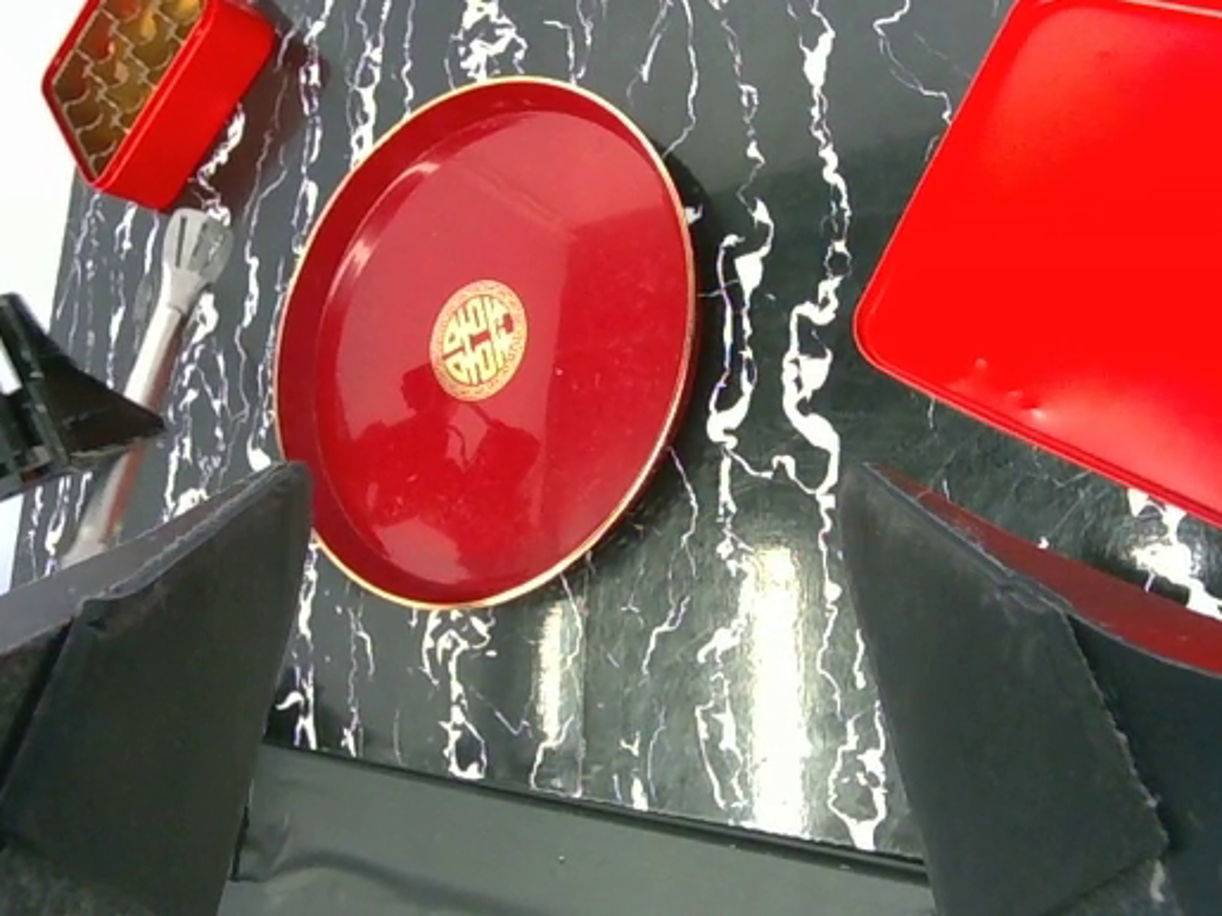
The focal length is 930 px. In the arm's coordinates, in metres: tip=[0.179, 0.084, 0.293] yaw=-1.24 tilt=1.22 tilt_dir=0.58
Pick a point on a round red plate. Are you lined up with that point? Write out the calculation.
Round red plate: at (485, 345)
Where the gripper would land if lowered straight down: (968, 564)
Error right in the picture ≈ -0.248 m
Error up in the picture ≈ 0.132 m
Picture right, in the arm's axes = (cos(yaw), sin(yaw)) = (cos(-1.24), sin(-1.24)) = (0.325, -0.946)
Picture up, in the arm's axes = (-sin(yaw), cos(yaw)) = (0.946, 0.325)
Move = error right × picture right + error up × picture up = -0.248 × (0.325, -0.946) + 0.132 × (0.946, 0.325) = (0.044, 0.278) m
New position = tip + move = (0.179, 0.084) + (0.044, 0.278) = (0.223, 0.362) m
Distance to move = √(0.044² + 0.278²) = 0.281 m
Lined up (within 0.02 m)? 0.281 ≥ 0.02, so no
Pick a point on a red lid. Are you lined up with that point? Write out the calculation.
Red lid: at (1102, 278)
Where the gripper would land if lowered straight down: (968, 564)
Error right in the picture ≈ 0.063 m
Error up in the picture ≈ 0.107 m
Picture right, in the arm's axes = (cos(yaw), sin(yaw)) = (cos(-1.24), sin(-1.24)) = (0.325, -0.946)
Picture up, in the arm's axes = (-sin(yaw), cos(yaw)) = (0.946, 0.325)
Move = error right × picture right + error up × picture up = 0.063 × (0.325, -0.946) + 0.107 × (0.946, 0.325) = (0.122, -0.025) m
New position = tip + move = (0.179, 0.084) + (0.122, -0.025) = (0.301, 0.059) m
Distance to move = √(0.122² + (-0.025)²) = 0.125 m
Lined up (within 0.02 m)? 0.125 ≥ 0.02, so no
